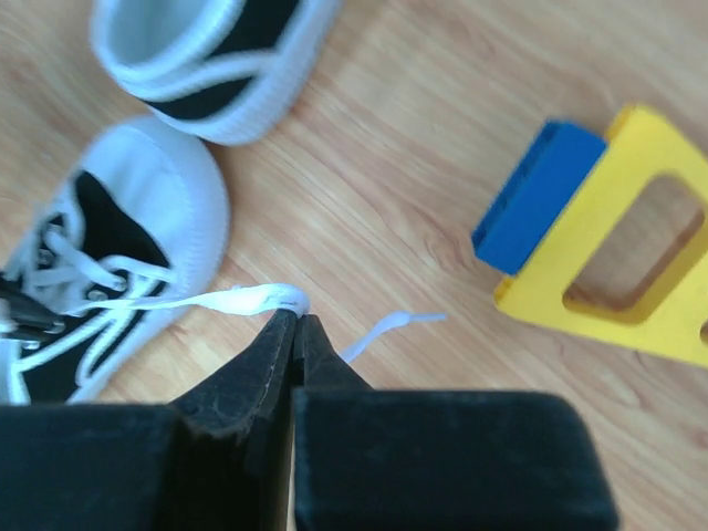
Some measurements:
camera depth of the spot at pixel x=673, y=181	0.21 m
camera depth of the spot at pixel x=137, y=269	0.25 m
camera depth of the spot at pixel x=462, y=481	0.03 m
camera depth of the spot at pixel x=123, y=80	0.18 m
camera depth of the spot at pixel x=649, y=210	0.22 m
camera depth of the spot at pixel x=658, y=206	0.22 m
